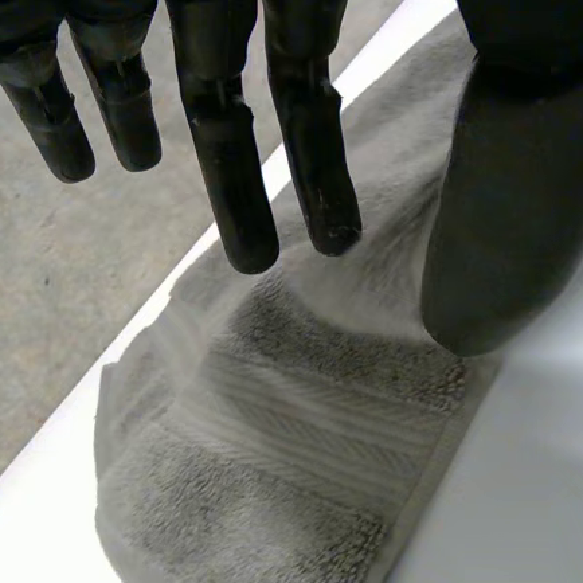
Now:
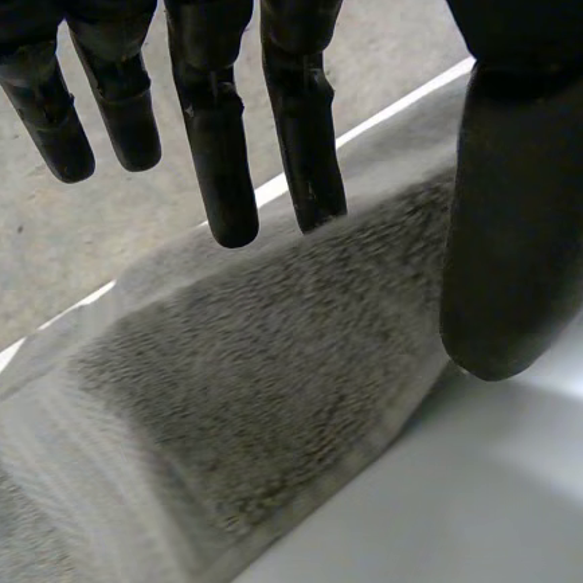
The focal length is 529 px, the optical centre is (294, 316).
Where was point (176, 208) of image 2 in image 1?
[182, 220]
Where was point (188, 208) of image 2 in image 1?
[193, 215]
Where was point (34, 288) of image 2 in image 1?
[76, 332]
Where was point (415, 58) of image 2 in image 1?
[359, 14]
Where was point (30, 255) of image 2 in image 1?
[63, 303]
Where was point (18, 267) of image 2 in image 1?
[56, 318]
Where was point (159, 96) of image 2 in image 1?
hidden
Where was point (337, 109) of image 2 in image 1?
hidden
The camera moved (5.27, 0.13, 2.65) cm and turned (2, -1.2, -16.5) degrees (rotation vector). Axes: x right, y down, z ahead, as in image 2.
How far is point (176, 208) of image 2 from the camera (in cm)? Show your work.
Match in image 1: (182, 220)
Lens distortion: small
Corrected for the turn = (182, 220) rotated by (-2, 1.2, 16.5) degrees = (223, 213)
Parallax in x = 223 - 176 = 47 px
Pixels from centre = 223 - 294 = -71 px
Depth = (focal length · move right - pixels from centre · move ahead) / parallax = (529 · 5.27 - (-71) · 2.65) / 47 = (2787.83 - (-188.15)) / 47 = 2975.98 / 47 = 63.3 cm
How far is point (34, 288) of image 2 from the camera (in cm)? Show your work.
Match in image 1: (76, 332)
Lens distortion: small
Corrected for the turn = (76, 332) rotated by (-2, 1.2, 16.5) degrees = (91, 290)
Parallax in x = 91 - 34 = 57 px
Pixels from centre = 91 - 294 = -203 px
Depth = (focal length · move right - pixels from centre · move ahead) / parallax = (529 · 5.27 - (-203) · 2.65) / 57 = (2787.83 - (-537.95)) / 57 = 3325.78 / 57 = 58.3 cm
